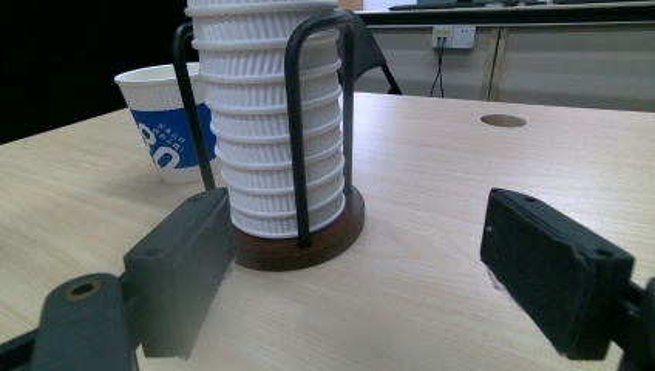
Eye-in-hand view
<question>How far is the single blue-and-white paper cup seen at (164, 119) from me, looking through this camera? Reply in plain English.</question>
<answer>The depth of the single blue-and-white paper cup seen at (164, 119) is 10.3 inches.</answer>
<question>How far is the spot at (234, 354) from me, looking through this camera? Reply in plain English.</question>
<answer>The depth of the spot at (234, 354) is 5.8 inches.</answer>
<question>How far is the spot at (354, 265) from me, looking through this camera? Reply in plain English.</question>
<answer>The depth of the spot at (354, 265) is 7.7 inches.</answer>
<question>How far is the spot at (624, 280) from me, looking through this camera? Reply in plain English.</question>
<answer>The depth of the spot at (624, 280) is 2.4 inches.</answer>
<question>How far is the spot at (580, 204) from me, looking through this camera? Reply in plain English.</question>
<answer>The depth of the spot at (580, 204) is 9.3 inches.</answer>
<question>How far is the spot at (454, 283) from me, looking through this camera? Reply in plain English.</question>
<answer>The depth of the spot at (454, 283) is 7.0 inches.</answer>
